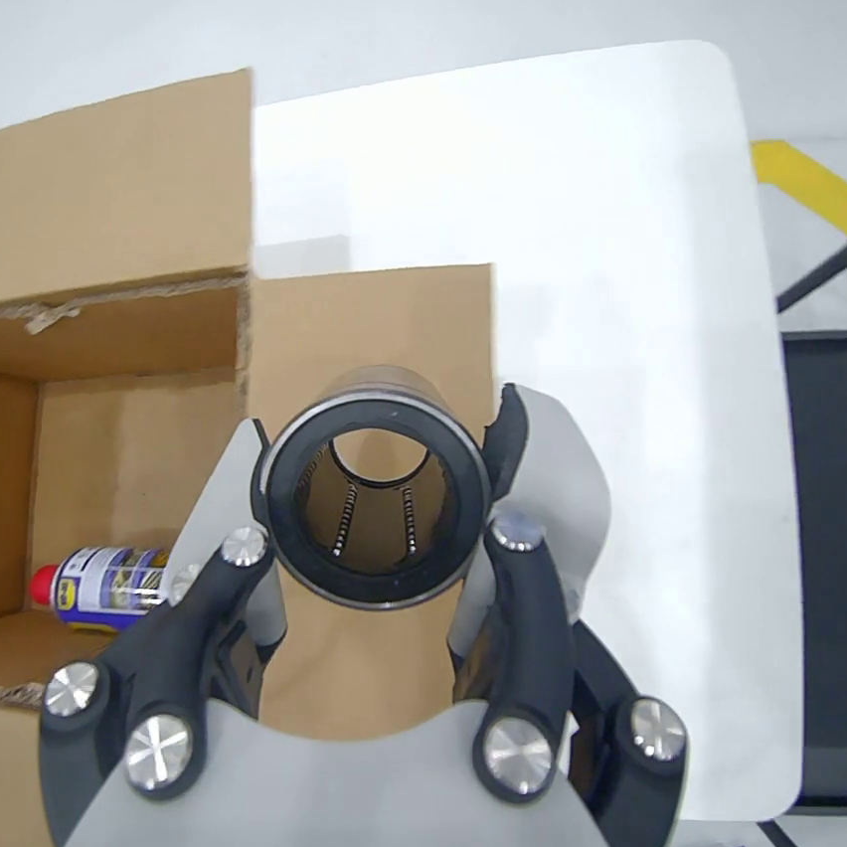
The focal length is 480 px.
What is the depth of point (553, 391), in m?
0.363
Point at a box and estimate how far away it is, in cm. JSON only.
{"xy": [55, 362], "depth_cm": 38.6}
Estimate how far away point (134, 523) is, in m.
0.414
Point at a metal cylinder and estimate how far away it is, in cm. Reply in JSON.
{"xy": [396, 541], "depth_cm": 11.9}
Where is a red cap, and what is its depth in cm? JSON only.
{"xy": [42, 585], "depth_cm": 37.0}
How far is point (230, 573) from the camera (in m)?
0.086
